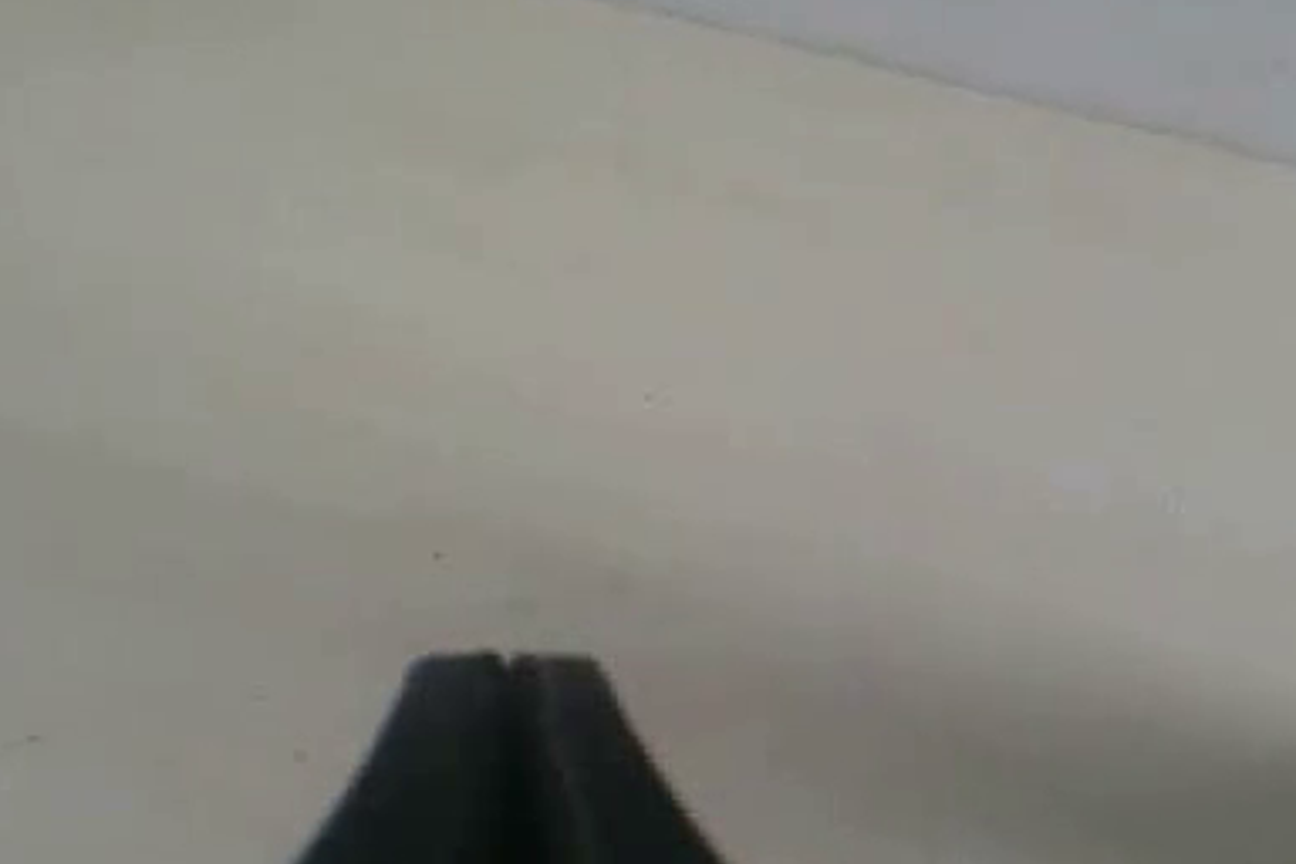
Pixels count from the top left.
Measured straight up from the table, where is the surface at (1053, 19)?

approximately 1.5 inches

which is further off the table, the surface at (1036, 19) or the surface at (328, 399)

the surface at (1036, 19)

